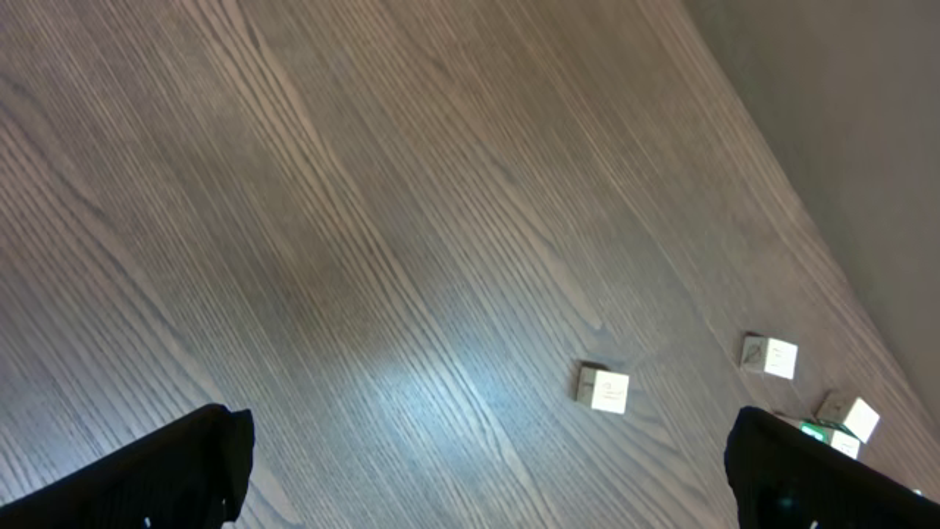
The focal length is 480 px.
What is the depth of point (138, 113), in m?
0.358
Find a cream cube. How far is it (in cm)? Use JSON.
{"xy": [768, 357], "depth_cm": 42.2}
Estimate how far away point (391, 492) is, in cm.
36.8
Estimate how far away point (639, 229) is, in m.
0.442
